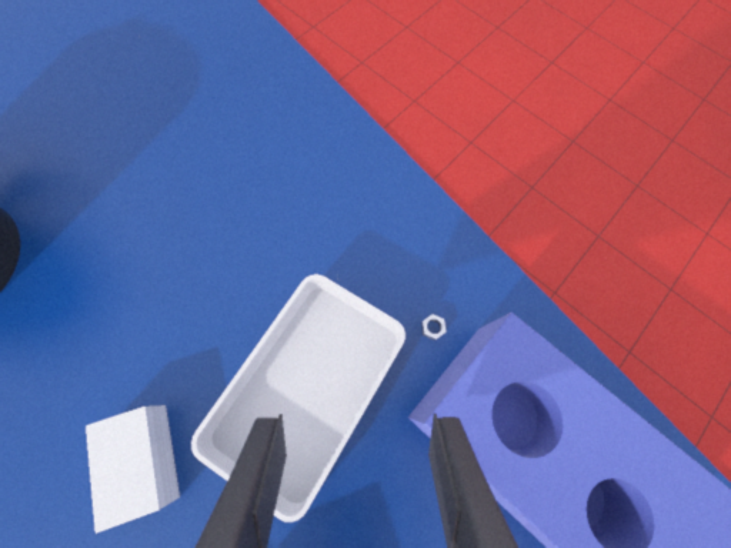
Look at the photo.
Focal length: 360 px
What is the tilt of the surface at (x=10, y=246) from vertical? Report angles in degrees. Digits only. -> 3
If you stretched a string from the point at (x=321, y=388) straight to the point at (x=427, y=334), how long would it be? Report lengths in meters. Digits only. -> 0.052
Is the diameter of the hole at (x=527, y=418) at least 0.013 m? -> Yes.
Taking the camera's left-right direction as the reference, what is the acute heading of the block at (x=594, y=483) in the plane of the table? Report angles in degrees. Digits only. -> 42
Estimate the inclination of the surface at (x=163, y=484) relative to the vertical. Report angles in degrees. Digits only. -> 0
